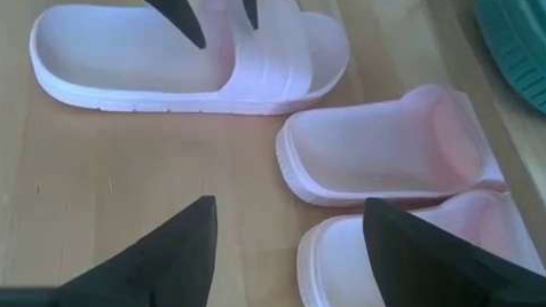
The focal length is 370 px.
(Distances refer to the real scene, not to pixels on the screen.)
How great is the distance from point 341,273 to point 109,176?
0.556 ft

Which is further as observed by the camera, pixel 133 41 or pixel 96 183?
pixel 133 41

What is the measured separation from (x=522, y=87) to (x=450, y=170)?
0.17 m

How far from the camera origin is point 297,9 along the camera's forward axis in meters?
0.33

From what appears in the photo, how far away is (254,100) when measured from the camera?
0.29 m

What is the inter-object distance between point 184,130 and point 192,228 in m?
0.21

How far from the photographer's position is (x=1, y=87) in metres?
0.25

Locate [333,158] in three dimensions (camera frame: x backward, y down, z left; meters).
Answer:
(-0.290, 0.004, -0.046)

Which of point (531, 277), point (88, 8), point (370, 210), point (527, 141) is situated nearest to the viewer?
point (531, 277)

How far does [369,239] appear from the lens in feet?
0.33

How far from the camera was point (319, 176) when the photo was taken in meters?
0.28

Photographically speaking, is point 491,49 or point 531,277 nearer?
point 531,277

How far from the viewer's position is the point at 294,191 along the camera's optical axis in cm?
28.0

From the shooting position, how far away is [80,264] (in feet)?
0.72

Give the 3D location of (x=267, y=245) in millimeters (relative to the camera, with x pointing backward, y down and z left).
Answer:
(-263, 66, 4)

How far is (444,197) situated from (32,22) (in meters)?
0.35

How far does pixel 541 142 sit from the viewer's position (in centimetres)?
16.9

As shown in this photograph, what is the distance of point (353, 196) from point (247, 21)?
152mm

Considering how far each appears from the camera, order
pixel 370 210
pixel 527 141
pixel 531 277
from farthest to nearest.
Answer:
pixel 527 141
pixel 370 210
pixel 531 277

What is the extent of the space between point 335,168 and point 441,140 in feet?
0.36

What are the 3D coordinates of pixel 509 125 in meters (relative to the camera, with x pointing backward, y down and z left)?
(-0.168, -0.012, -0.104)

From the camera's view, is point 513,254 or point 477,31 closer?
point 477,31

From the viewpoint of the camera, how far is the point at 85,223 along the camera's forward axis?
0.23 m
